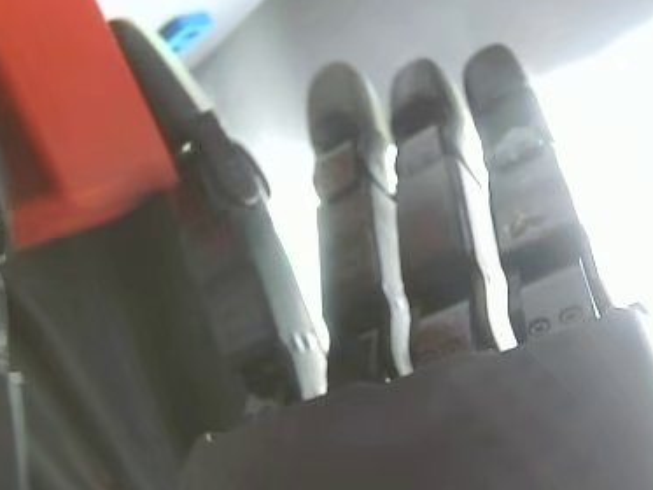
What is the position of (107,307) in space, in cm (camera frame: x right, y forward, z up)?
(-27.6, 73.0, -7.9)

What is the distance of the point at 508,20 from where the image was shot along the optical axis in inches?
12.21

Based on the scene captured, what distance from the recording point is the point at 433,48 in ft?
1.117

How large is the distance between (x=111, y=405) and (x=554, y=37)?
2.128 feet

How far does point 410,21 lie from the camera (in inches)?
13.38

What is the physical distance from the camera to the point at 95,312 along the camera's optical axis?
2.367 ft

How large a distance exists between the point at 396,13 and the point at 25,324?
22.07 inches

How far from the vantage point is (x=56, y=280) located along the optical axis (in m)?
0.697

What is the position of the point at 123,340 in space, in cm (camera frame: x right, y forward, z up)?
(-26.0, 73.8, -12.3)

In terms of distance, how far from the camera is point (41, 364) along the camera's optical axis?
684mm

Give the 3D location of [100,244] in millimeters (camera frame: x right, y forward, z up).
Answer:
(-280, 727, 0)

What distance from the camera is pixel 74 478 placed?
687 mm

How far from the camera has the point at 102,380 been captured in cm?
72.0

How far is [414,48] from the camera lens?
1.139ft
